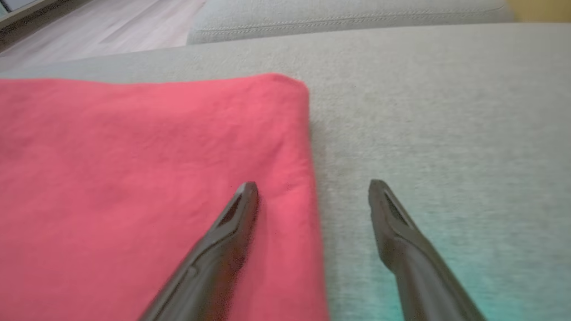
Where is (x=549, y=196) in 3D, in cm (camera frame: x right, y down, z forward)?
(11.2, 1.5, 10.4)

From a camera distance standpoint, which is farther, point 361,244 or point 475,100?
point 475,100

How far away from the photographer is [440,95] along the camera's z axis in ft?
0.532

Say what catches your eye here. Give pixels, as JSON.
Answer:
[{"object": "red cloth", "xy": [120, 167]}]

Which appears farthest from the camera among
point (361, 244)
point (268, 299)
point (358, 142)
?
point (358, 142)

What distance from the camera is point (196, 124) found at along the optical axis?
122mm

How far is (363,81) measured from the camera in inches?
7.24

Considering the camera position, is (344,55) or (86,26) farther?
(86,26)

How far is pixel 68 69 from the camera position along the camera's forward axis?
0.950 ft

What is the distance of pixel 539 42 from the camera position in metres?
0.210

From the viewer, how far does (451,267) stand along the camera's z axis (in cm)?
9.2

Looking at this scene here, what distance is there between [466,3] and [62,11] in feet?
9.682

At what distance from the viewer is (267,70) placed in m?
0.214

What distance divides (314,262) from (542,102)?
0.170m

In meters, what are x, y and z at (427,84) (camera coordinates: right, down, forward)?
(0.093, -0.050, 0.173)

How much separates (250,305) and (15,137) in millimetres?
128

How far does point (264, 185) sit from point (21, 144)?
10.9 cm

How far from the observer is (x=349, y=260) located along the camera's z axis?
0.326 feet
